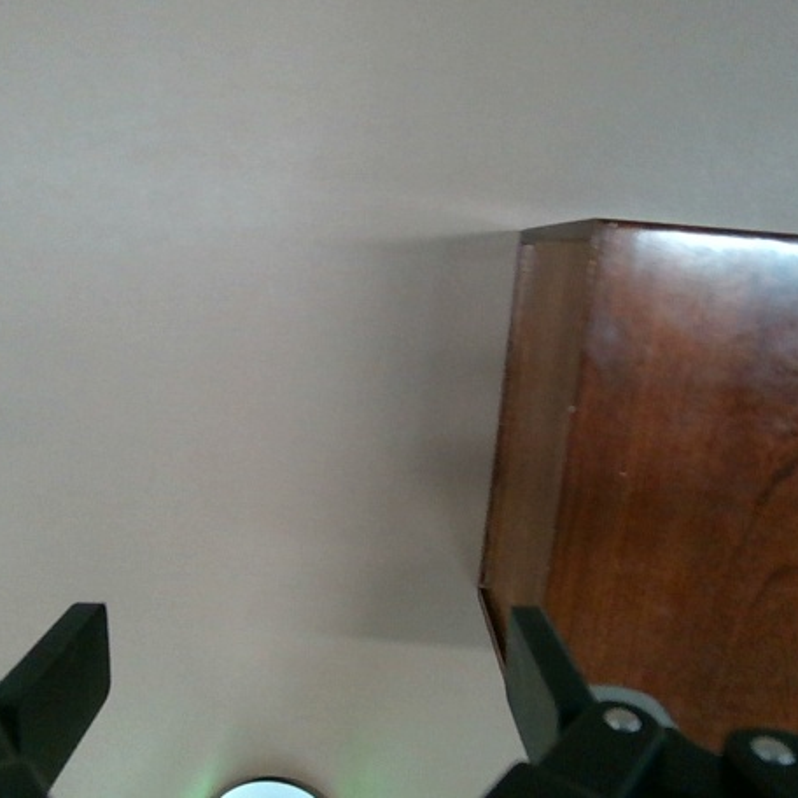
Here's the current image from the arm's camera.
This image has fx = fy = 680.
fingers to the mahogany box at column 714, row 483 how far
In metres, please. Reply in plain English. Measured at the fingertips, my distance to the mahogany box at column 714, row 483 is 0.346 m.
